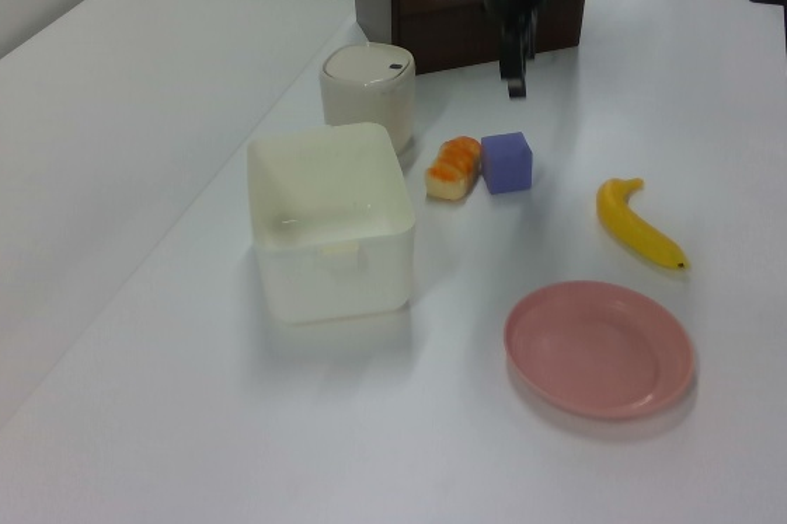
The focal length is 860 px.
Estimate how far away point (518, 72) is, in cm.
104.8
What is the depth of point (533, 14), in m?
1.080
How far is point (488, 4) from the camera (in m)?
1.054
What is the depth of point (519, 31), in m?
1.048
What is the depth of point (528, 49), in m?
1.063
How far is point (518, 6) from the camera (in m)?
1.030
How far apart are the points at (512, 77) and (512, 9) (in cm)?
8.3
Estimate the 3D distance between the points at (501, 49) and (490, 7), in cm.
5.7
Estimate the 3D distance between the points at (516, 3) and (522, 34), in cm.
4.5
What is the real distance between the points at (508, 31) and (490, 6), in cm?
4.0
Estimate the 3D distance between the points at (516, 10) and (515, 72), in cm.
7.4
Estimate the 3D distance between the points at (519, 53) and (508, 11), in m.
0.053
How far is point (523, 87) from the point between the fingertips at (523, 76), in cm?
5.3
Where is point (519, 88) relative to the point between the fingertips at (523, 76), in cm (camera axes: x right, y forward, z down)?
-1.7, -5.3, 2.3
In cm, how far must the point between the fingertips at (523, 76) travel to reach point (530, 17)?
8.6
